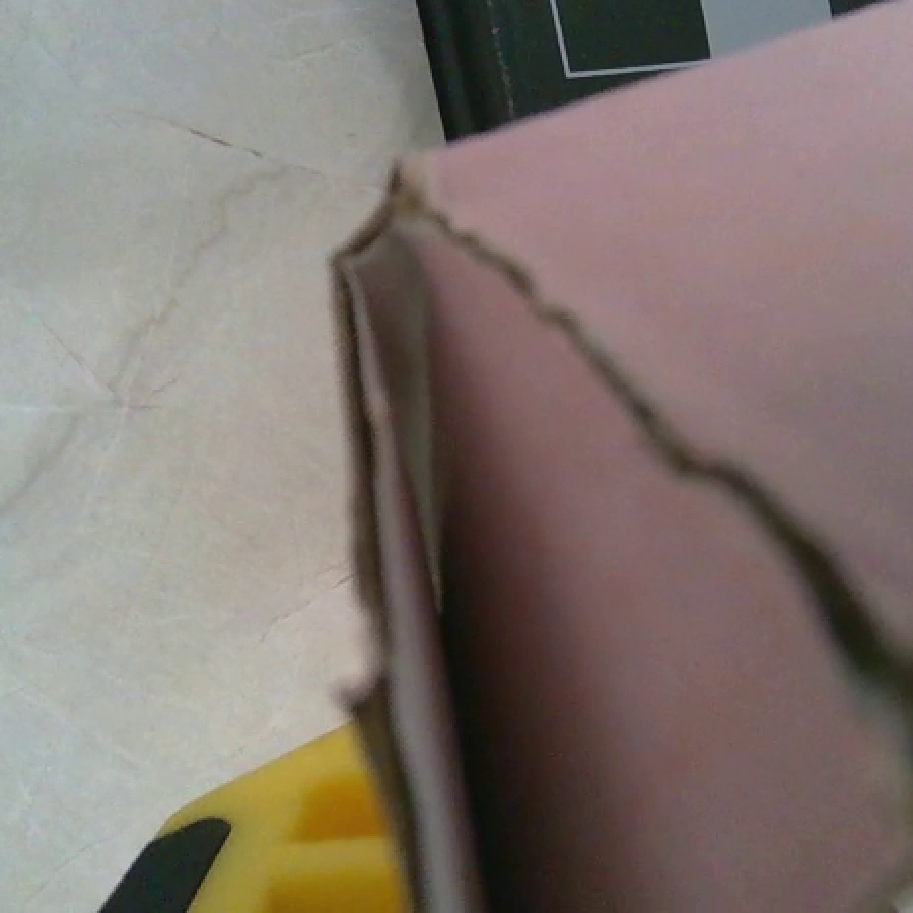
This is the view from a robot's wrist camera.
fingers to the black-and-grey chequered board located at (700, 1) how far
roughly 180 millimeters
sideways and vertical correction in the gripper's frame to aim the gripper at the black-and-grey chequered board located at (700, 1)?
right: 52 millimeters and up: 82 millimeters
